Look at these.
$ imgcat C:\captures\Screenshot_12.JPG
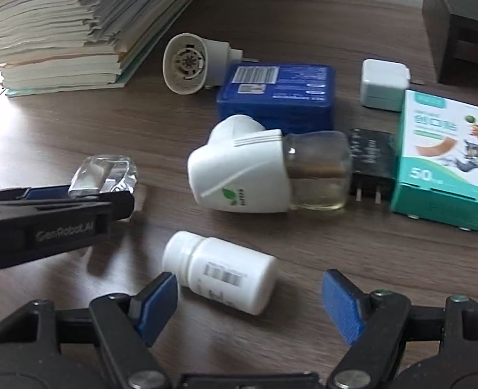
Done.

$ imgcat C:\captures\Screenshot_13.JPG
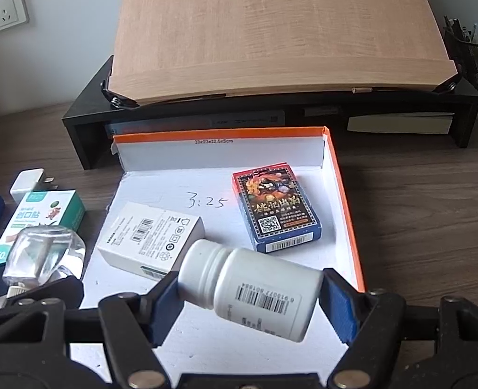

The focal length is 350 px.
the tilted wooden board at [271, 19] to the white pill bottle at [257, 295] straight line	33.3 cm
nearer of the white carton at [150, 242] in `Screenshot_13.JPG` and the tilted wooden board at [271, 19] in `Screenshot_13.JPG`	the white carton
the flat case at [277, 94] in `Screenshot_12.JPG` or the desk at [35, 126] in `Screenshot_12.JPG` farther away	the desk
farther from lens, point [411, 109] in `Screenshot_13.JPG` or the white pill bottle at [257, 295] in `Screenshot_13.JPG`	point [411, 109] in `Screenshot_13.JPG`
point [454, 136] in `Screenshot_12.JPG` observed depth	20.5 cm
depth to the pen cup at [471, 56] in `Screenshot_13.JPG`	42.3 cm
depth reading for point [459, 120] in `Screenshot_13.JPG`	36.6 cm
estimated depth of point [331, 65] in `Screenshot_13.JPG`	32.6 cm
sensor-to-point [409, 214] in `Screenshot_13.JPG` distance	31.1 cm
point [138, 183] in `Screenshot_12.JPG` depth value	25.7 cm
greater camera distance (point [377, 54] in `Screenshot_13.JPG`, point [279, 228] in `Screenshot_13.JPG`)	point [377, 54] in `Screenshot_13.JPG`
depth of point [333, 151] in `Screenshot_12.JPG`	19.1 cm
